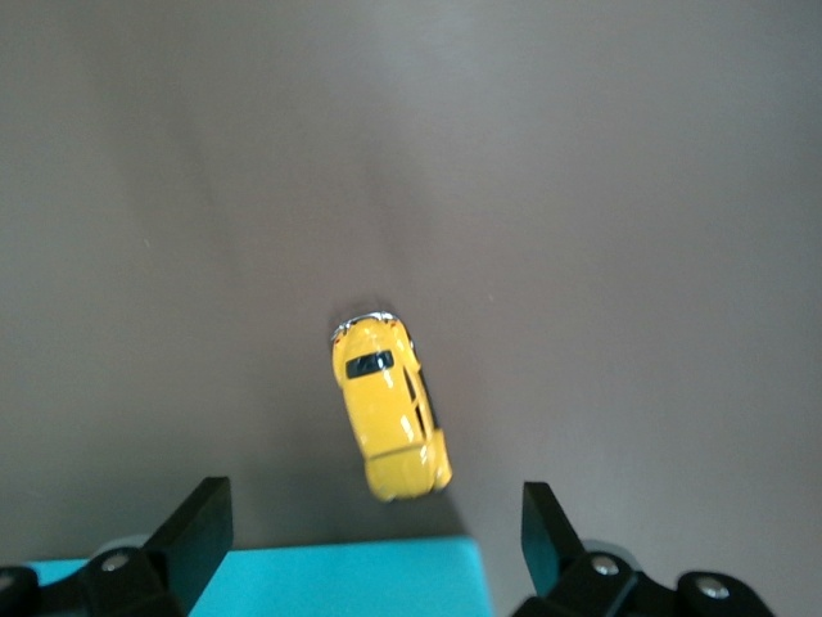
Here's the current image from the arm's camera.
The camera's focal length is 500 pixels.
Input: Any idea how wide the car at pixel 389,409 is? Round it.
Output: 5 cm
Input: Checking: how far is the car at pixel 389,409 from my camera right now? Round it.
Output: 26 cm
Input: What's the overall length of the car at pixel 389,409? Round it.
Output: 11 cm
